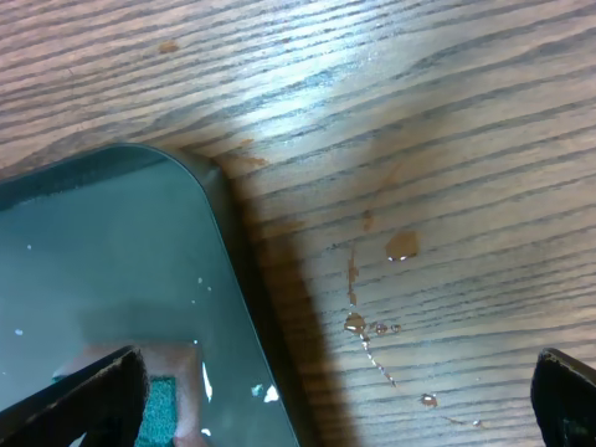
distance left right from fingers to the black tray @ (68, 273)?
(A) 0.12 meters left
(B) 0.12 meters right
(A) 0.12 meters left
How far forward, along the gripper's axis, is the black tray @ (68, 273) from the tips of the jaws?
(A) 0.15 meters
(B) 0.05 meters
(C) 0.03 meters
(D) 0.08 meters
(D) 0.08 meters
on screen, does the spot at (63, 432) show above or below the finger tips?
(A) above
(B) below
(B) below
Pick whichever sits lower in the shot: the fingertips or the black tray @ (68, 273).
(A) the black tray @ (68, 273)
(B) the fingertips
(B) the fingertips
